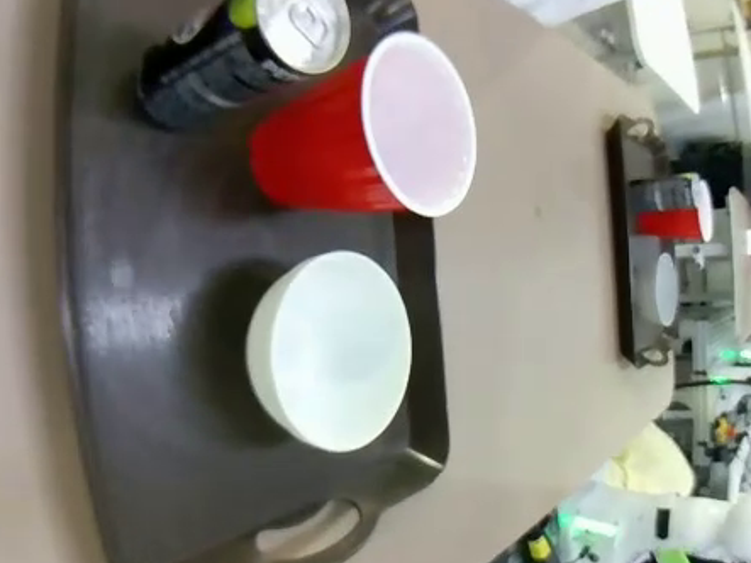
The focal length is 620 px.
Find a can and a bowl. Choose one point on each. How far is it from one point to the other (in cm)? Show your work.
Can: at (280, 31), depth ~ 21.6 cm
Bowl: at (328, 333), depth ~ 36.4 cm
Difference in the image plane ~ 11.8 cm
Depth difference = 36.4 - 21.6 = 14.8 cm
Straight-line distance = sqrt(difference in the image plane**2 + depth difference**2) = sqrt(11.8**2 + 14.8**2) = 18.9 cm
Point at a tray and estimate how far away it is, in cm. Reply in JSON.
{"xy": [173, 245], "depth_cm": 29.9}
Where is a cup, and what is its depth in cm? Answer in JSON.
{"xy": [343, 124], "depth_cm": 27.7}
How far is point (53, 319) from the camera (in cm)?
24.4
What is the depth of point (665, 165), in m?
1.119
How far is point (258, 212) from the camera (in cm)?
34.8
